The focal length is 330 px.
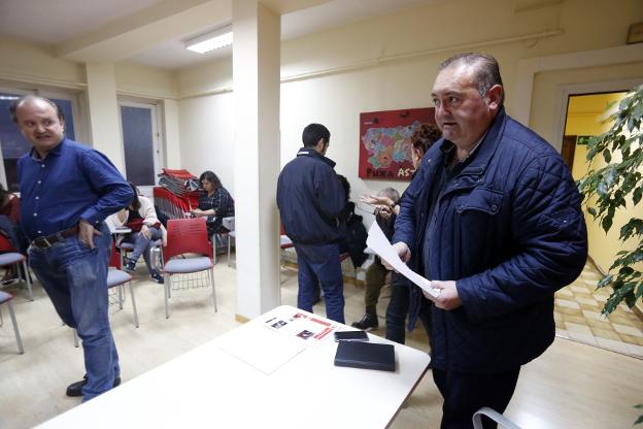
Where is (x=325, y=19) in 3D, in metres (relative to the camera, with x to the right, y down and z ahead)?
(0.04, -2.02, 3.41)

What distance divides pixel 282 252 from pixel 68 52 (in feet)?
11.7

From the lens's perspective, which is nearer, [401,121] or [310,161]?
[310,161]

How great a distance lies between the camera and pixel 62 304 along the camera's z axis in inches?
72.4

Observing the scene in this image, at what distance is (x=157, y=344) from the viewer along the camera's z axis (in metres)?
2.52

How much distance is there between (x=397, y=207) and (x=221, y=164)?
3.80 metres

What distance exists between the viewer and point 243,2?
2461 mm

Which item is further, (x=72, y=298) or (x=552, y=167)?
(x=72, y=298)

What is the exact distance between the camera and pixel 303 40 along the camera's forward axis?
154 inches

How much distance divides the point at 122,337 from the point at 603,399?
3.31 meters

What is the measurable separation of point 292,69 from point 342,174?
146 centimetres

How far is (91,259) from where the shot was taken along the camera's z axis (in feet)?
5.64

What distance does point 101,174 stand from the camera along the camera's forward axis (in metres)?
1.70

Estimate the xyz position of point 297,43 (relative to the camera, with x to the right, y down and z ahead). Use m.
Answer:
(-0.29, -2.05, 3.97)

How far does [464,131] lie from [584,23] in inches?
99.2

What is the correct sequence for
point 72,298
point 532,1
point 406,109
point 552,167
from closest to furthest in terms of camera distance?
point 552,167, point 72,298, point 532,1, point 406,109

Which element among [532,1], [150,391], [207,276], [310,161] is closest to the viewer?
[150,391]

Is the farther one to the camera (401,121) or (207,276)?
(207,276)

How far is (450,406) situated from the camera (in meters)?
1.03

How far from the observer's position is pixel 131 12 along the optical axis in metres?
3.25

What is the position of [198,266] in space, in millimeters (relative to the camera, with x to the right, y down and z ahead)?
(-1093, 462, 2932)

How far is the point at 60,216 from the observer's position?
5.37ft

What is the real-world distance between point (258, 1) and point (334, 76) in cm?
148
